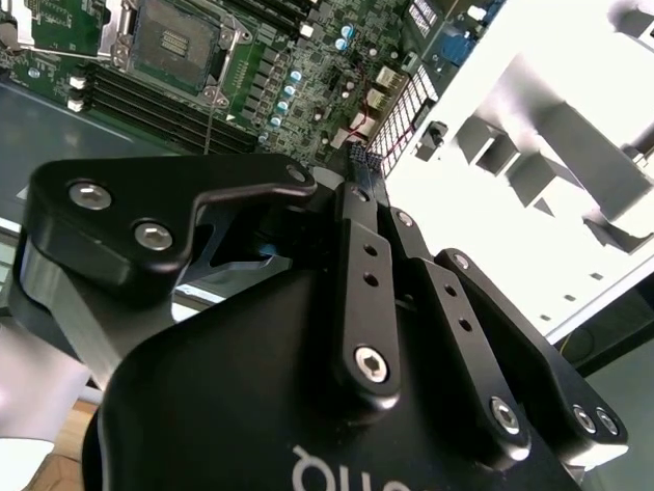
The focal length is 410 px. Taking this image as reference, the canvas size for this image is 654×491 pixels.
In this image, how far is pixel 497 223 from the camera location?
42.2 cm

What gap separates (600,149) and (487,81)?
0.164m

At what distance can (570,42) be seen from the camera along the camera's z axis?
0.309 metres

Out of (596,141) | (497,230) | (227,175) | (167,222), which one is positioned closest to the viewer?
(167,222)

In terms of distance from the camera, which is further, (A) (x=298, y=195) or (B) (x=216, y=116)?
(B) (x=216, y=116)

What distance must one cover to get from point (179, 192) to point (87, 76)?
0.998 ft

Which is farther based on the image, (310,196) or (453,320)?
(310,196)

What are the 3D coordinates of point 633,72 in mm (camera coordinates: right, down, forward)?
(240, -136, 320)

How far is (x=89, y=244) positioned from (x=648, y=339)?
2.125 metres

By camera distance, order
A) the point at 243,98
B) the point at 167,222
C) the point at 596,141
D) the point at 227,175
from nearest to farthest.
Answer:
1. the point at 167,222
2. the point at 227,175
3. the point at 596,141
4. the point at 243,98

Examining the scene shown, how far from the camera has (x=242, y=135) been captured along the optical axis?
352 mm

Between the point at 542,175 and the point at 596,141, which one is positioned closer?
the point at 596,141

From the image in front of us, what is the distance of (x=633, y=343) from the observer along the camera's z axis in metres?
1.706

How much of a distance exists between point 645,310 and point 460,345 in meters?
1.993

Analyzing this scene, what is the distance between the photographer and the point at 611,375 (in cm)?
177.8

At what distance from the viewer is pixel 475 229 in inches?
16.85

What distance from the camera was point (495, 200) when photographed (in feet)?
1.327

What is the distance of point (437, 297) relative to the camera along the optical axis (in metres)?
0.097

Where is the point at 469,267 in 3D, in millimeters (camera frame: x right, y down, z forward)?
(44, 7, 126)

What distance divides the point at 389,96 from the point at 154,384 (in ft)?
0.963

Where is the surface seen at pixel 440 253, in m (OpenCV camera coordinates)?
(0.035, 0.003, 0.129)

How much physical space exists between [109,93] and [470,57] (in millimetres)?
293

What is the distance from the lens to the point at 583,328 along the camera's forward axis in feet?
5.612
